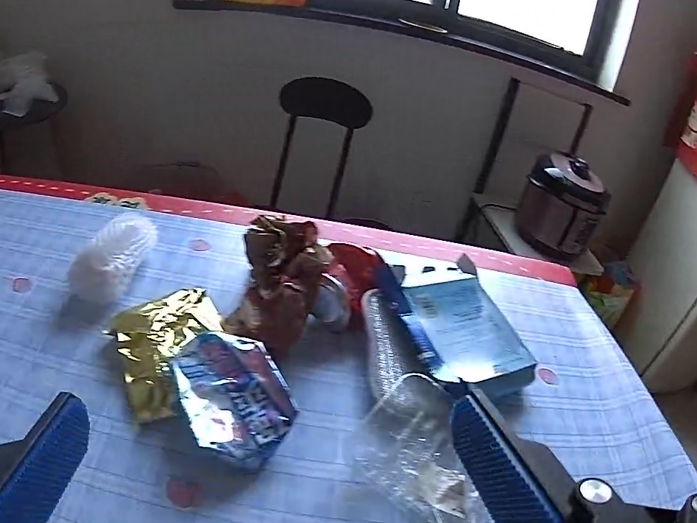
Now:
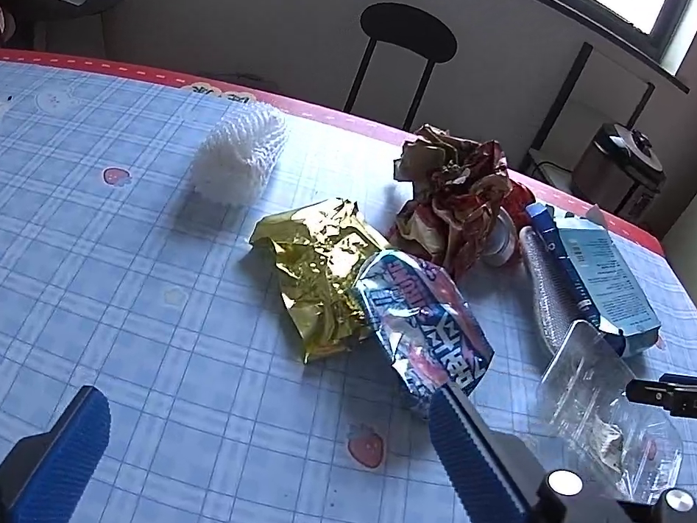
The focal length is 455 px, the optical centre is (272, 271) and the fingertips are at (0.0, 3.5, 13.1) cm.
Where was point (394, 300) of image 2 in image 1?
[205, 373]
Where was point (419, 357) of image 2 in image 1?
[222, 419]
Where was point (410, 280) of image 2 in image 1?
[223, 355]
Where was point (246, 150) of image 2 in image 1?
[103, 259]
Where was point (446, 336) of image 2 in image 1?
[253, 400]
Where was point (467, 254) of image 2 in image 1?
[291, 326]
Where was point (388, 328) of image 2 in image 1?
[195, 396]
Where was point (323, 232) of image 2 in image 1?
[161, 320]
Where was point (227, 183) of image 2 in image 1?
[97, 286]
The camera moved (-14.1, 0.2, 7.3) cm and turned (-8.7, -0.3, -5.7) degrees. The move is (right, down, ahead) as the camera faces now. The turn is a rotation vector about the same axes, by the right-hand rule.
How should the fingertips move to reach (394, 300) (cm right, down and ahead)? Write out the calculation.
Match in image 1: (205, 373)
Lens distortion: small
Without the rotation = (205, 373) rotated by (8.7, 0.3, 5.7) degrees = (203, 296)
Shift in x = 203 − 394 = -191 px
Pixels from centre = 203 − 272 = -69 px
Depth = (focal length × move right − pixels from centre × move ahead) / shift = (455 × (-14.1) − (-69) × 7.3) / (-191) = (-6415.5 − (-503.7)) / (-191) = -5911.8 / (-191) = 31.0 cm
Right of the camera ≈ 8.5 cm
Down from the camera ≈ 2.0 cm
Offset = (right, down, depth) − fingertips = (8.5, 2.0, 31.0) − (0.0, 3.5, 13.1) = (8.5, -1.5, 17.9) cm
Between the fingers? no
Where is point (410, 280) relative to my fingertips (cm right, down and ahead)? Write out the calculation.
Match in image 1: (223, 355)
Lens distortion: small
Without the rotation = (223, 355) rotated by (8.7, 0.3, 5.7) degrees = (222, 280)
Shift in x = 222 − 410 = -188 px
Pixels from centre = 222 − 272 = -50 px
Depth = (focal length × move right − pixels from centre × move ahead) / shift = (455 × (-14.1) − (-50) × 7.3) / (-188) = (-6415.5 − (-365)) / (-188) = -6050.5 / (-188) = 32.2 cm
Right of the camera ≈ 10.1 cm
Down from the camera ≈ 0.6 cm
Offset = (right, down, depth) − fingertips = (10.1, 0.6, 32.2) − (0.0, 3.5, 13.1) = (10.1, -2.9, 19.1) cm
Between the fingers? no
